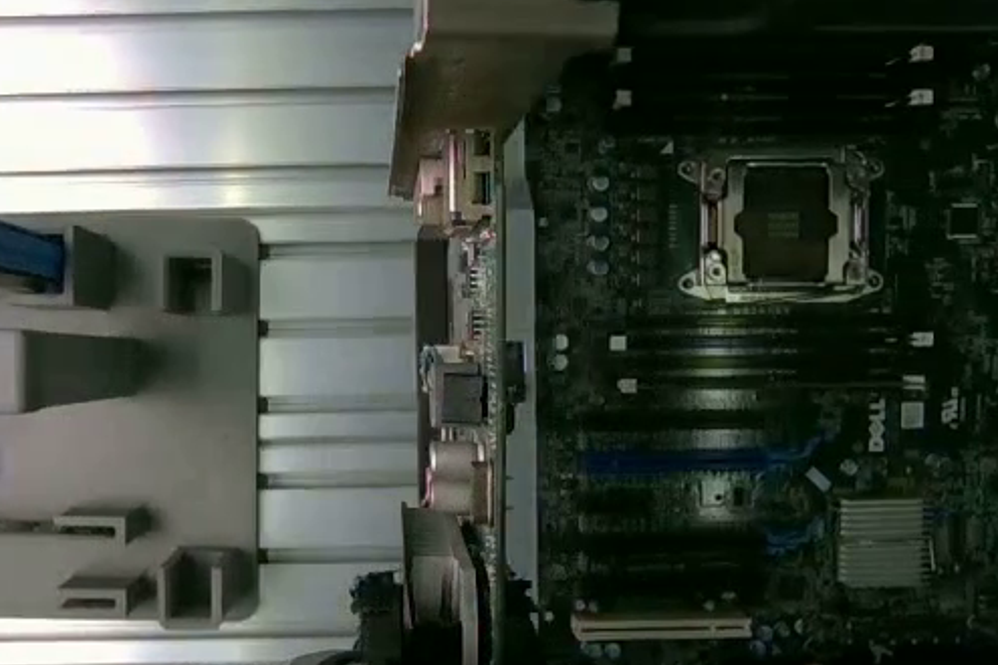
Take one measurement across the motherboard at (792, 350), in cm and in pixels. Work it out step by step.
Physical size: about 30.7 cm
Endpoints: (784, 38), (801, 655)
Size in the image = sqrt((801 - 784)^2 + (655 - 38)^2) = 617 px
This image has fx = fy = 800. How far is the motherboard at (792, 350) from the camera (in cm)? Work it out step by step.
Depth = focal length * physical size / size in the image = 800 * 30.7 / 617 = 39.8 cm
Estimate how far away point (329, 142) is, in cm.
40.5
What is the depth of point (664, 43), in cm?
38.3
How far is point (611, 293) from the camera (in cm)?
39.1
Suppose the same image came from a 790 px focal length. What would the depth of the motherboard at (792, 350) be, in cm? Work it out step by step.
Depth = focal length * physical size / size in the image = 790 * 30.7 / 617 = 39.3 cm
